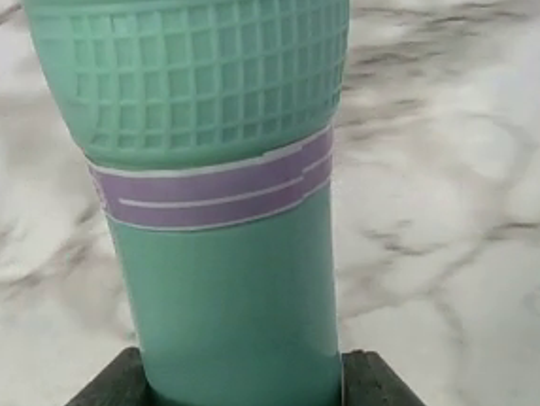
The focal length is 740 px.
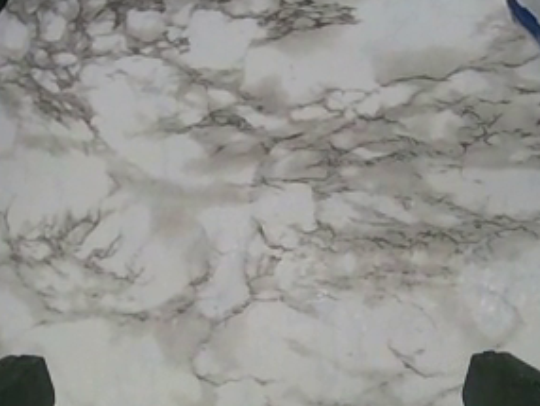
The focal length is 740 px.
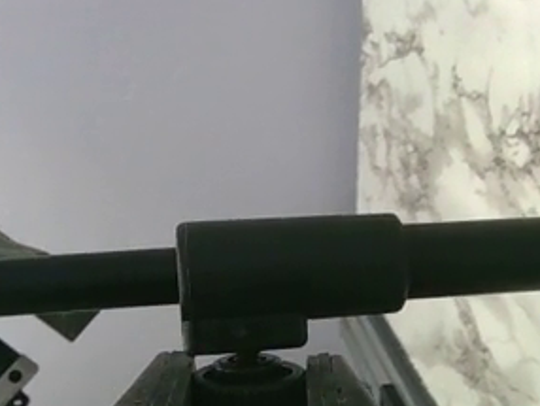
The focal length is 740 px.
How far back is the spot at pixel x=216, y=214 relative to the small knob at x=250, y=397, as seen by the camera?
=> 62.4 cm
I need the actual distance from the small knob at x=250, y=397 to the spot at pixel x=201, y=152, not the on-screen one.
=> 61.4 cm
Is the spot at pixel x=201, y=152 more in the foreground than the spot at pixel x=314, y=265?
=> Nope
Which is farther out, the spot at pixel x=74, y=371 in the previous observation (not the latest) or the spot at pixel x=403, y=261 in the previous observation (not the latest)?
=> The spot at pixel x=74, y=371 in the previous observation (not the latest)
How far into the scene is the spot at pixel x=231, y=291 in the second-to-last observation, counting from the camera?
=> 44.5 cm
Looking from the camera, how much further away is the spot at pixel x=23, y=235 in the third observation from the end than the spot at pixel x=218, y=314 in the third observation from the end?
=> 25.8 cm
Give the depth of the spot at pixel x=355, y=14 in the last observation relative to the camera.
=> 70.6 cm
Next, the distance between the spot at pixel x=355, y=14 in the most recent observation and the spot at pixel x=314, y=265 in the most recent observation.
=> 60.8 cm
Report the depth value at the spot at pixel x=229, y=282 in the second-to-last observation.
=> 44.7 cm
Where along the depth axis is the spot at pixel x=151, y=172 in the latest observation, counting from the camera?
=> 73.0 cm
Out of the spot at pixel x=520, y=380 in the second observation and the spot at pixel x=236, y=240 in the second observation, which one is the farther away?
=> The spot at pixel x=236, y=240 in the second observation
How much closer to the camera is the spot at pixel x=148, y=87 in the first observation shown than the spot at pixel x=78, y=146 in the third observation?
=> 62.8 cm
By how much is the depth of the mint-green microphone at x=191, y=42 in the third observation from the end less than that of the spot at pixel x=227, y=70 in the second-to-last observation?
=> 40.2 cm
